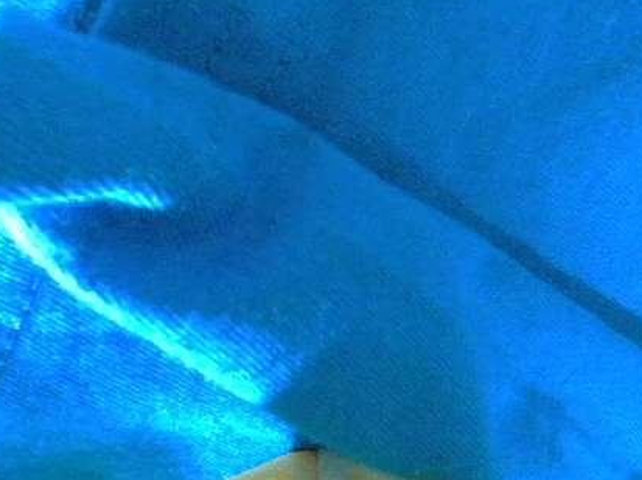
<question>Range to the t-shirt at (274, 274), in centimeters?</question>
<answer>Looks like 7.1 centimetres.</answer>
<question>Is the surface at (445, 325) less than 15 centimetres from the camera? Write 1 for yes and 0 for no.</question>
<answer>1</answer>
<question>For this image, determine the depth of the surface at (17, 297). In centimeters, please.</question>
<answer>That's 7.2 centimetres.</answer>
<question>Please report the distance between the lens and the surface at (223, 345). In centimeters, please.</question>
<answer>Roughly 7.0 centimetres from the viewpoint.</answer>
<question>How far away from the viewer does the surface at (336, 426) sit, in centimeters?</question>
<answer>Close to 7.8 centimetres.</answer>
